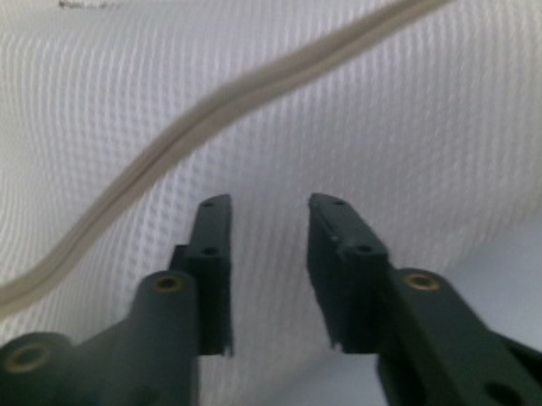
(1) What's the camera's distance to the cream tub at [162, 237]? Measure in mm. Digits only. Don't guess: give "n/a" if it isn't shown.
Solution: n/a
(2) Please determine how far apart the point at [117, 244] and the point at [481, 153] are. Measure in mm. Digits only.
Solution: 133
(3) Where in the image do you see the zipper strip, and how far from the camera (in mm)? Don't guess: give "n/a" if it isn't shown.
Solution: [160, 153], 148mm
